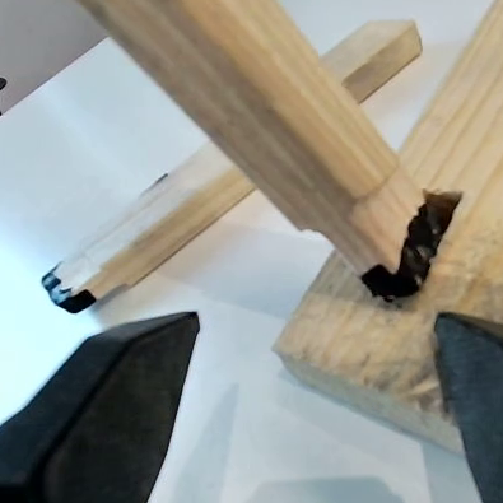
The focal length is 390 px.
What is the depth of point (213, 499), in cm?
12.1
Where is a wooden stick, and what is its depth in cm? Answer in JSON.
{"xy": [339, 176], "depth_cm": 8.3}
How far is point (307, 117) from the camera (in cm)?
7.4
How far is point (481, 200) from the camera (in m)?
0.114
